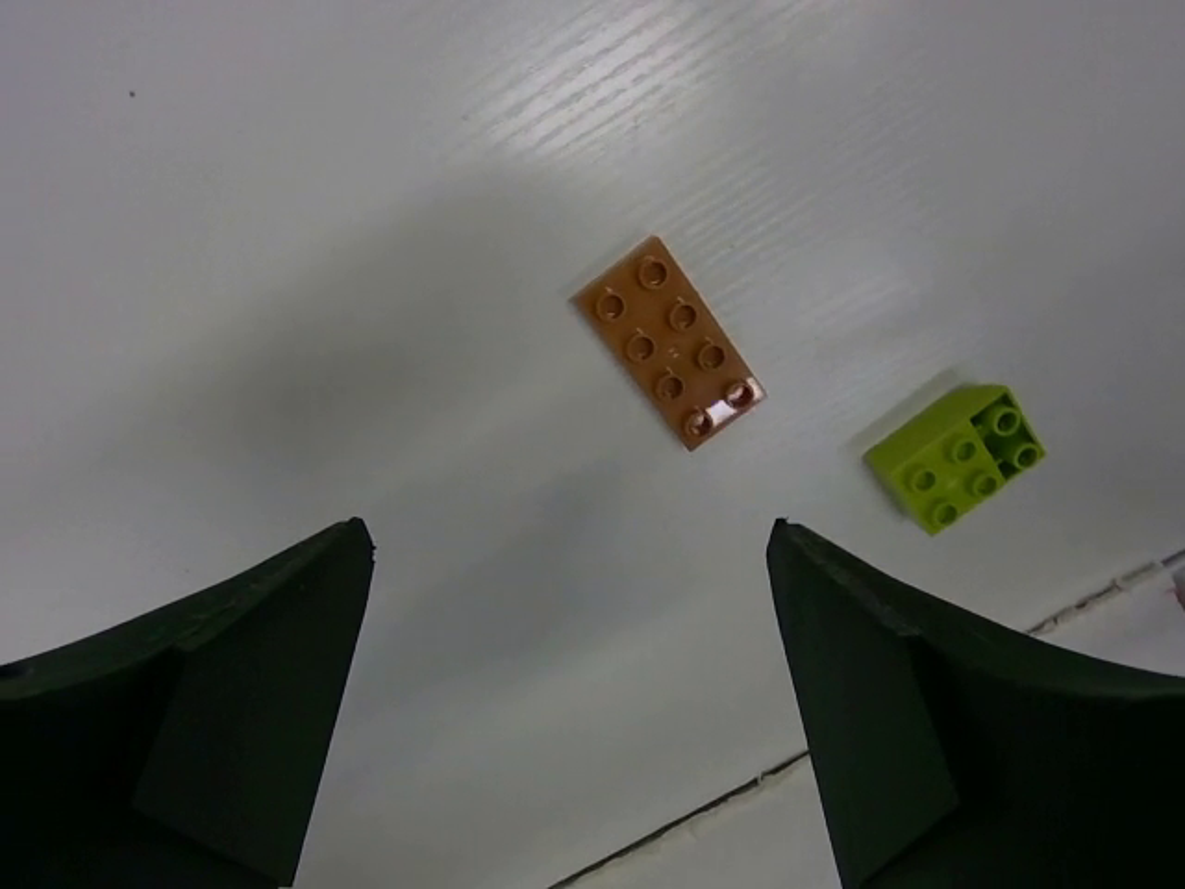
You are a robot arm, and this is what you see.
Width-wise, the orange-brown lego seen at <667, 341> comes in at 3.2 cm.
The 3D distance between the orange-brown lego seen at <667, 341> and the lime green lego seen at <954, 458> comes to 10.2 cm.
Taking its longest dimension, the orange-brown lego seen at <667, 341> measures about 6.3 cm.
